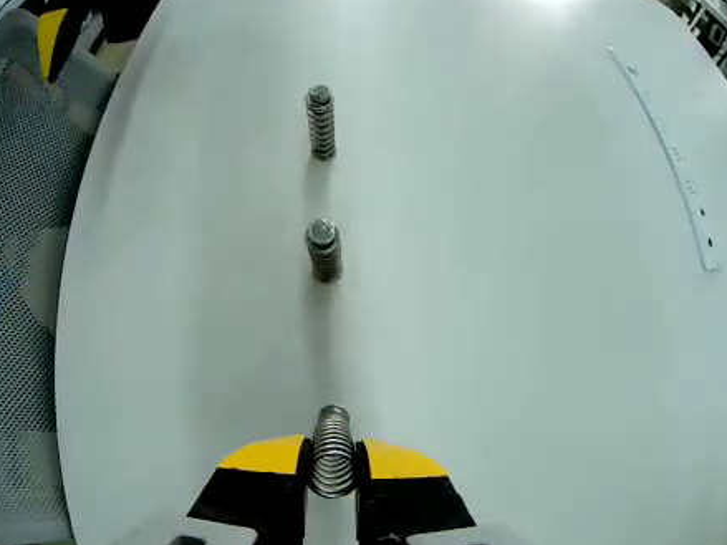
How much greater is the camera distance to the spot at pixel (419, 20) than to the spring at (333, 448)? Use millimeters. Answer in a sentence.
The difference in camera distance, the spot at pixel (419, 20) minus the spring at (333, 448), is 173 millimeters.

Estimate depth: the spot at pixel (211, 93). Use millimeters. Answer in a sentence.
From where the picture was taken, the spot at pixel (211, 93) is about 236 millimeters away.

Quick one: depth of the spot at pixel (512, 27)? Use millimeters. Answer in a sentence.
The camera depth at the spot at pixel (512, 27) is 288 millimeters.

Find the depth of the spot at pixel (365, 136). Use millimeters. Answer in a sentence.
The spot at pixel (365, 136) appears at a camera distance of 230 millimeters.

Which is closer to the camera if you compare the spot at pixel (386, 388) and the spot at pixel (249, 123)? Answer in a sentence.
Of the spot at pixel (249, 123) and the spot at pixel (386, 388), the one nearer the lens is the spot at pixel (386, 388).

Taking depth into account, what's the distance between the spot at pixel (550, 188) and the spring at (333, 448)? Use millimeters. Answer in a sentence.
The straight-line distance between the spot at pixel (550, 188) and the spring at (333, 448) is 229 millimeters.

